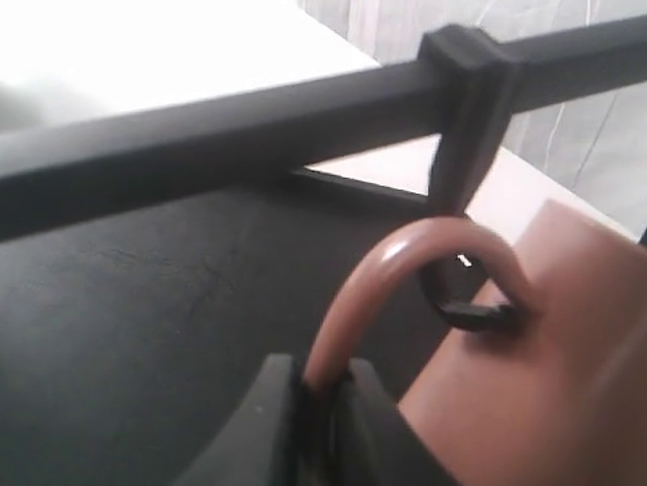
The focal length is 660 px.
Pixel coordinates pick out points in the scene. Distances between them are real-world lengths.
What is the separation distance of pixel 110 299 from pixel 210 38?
53.7 cm

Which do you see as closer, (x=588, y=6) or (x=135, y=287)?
(x=135, y=287)

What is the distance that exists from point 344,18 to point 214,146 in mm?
911

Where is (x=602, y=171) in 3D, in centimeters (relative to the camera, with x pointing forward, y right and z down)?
(69.6, 29.3, -7.5)

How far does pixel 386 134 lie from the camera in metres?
0.102

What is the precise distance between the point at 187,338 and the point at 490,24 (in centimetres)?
61.5

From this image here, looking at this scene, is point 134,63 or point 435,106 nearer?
point 435,106

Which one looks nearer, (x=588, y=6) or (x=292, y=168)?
(x=292, y=168)

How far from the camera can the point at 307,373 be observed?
109mm

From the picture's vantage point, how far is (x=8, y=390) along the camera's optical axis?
0.230 metres

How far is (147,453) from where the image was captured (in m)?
0.216

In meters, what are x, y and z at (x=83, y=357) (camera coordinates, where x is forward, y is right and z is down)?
(0.241, -0.088, 0.042)

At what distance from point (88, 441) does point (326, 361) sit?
143mm

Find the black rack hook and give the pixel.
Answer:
(470, 309)

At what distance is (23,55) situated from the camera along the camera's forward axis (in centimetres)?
66.8

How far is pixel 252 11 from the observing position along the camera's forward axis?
0.789m

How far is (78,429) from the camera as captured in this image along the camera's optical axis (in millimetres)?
221

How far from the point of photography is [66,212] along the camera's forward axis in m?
0.082
